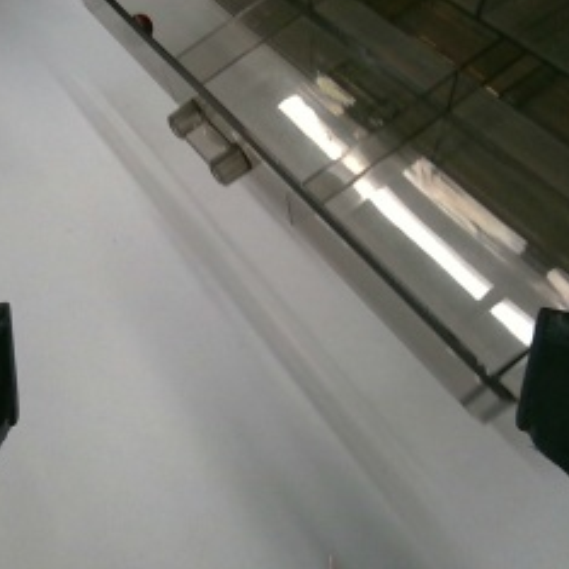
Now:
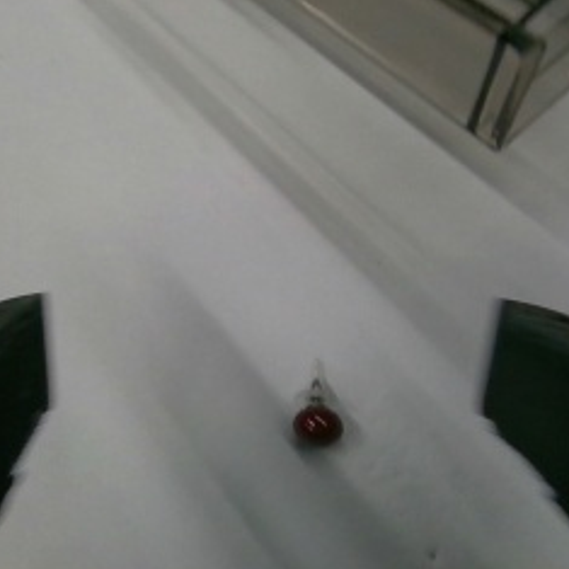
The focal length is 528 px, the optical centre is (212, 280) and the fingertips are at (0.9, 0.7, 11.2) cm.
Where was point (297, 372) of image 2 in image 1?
[315, 563]
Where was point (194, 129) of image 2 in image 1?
[234, 325]
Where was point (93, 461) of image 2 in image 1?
out of view
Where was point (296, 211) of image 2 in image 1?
[318, 414]
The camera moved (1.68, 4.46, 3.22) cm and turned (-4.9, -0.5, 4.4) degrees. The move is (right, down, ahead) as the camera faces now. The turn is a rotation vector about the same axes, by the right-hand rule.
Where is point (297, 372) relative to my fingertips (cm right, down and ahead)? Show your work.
Match in image 1: (315, 563)
Lens distortion: small
Corrected for the turn = (315, 563) rotated by (4.9, 0.5, -4.4) degrees = (335, 499)
Disparity in y = 499 - 372 = 127 px
Pixels from centre = 499 - 280 = 219 px
Depth = (focal length * move down - pixels from centre * move ahead) / disparity = (528 * 4.46 - 219 * 3.22) / 127 = (2354.88 - 705.18) / 127 = 1649.7 / 127 = 13.0 cm
Right of the camera = (x - centre x) * depth / focal length = (297 - 212) * 13.0 / 528 = 2.1 cm
Down from the camera = (y - centre y) * depth / focal length = (372 - 280) * 13.0 / 528 = 2.3 cm
Offset = (right, down, depth) - fingertips = (2.1, 2.3, 13.0) - (0.9, 0.7, 11.2) = (1.2, 1.6, 1.8) cm
Between the fingers? no
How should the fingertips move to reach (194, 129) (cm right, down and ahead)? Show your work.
Match in image 1: (234, 325)
Lens distortion: small
Corrected for the turn = (234, 325) rotated by (4.9, 0.5, -4.4) degrees = (240, 278)
Disparity in y = 278 - 129 = 149 px
Pixels from centre = 278 - 280 = -2 px
Depth = (focal length * move down - pixels from centre * move ahead) / disparity = (528 * 4.46 - (-2) * 3.22) / 149 = (2354.88 - (-6.44)) / 149 = 2361.32 / 149 = 15.8 cm
Right of the camera = (x - centre x) * depth / focal length = (194 - 212) * 15.8 / 528 = -0.5 cm
Down from the camera = (y - centre y) * depth / focal length = (129 - 280) * 15.8 / 528 = -4.5 cm
Offset = (right, down, depth) - fingertips = (-0.5, -4.5, 15.8) - (0.9, 0.7, 11.2) = (-1.4, -5.2, 4.6) cm
Between the fingers? no
